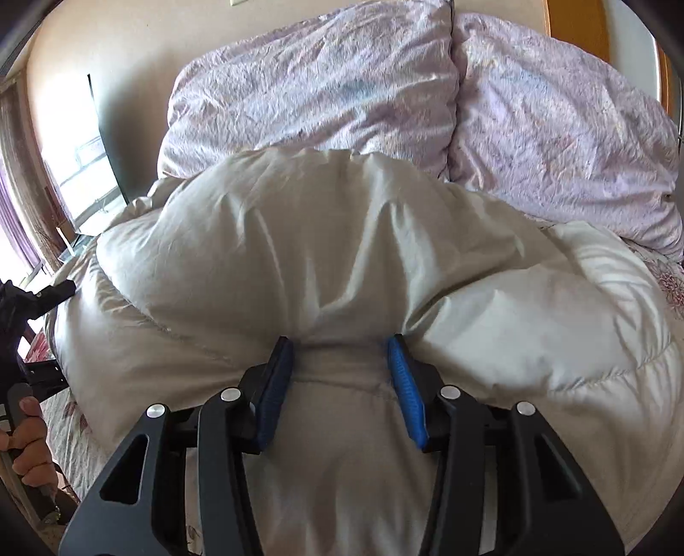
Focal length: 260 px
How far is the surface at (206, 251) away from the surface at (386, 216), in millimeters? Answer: 81 mm
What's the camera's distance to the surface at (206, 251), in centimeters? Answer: 10.9 cm
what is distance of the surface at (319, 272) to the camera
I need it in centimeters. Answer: 10.5 cm
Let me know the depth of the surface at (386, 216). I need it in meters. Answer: 0.105 m
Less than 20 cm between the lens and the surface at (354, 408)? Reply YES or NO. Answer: YES
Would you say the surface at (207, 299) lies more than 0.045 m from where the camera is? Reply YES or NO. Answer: YES
